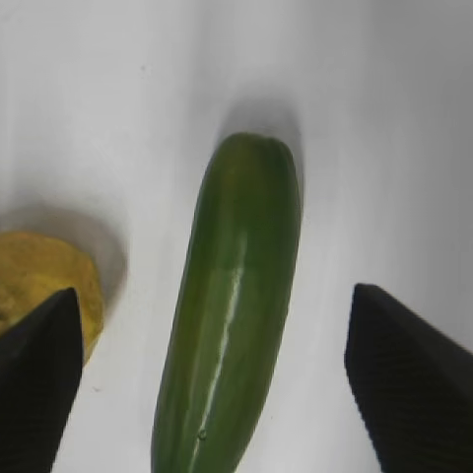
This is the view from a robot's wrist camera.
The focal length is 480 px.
Turn the photo upside down with a half-turn. Is the pear then to the left or right of the cucumber? Answer: right
If the pear gets towed away from the middle of the image, which side goes last, left or right? Answer: right
